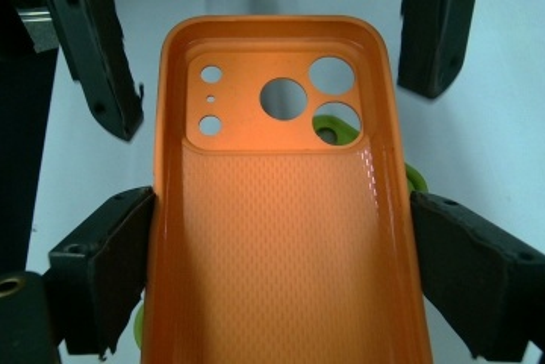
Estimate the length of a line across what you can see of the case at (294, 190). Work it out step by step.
Physical size ~ 6.6 cm
Opposite edges: (155, 190), (407, 190)
Size in the image = 407 - 155 = 252 px
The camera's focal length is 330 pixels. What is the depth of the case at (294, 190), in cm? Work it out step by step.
Depth = focal length * physical size / size in the image = 330 * 6.6 / 252 = 8.6 cm
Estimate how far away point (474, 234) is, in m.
0.06
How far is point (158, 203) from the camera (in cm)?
8.5
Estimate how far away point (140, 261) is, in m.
0.08
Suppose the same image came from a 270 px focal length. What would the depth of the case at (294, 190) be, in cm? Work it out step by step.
Depth = focal length * physical size / size in the image = 270 * 6.6 / 252 = 7.1 cm
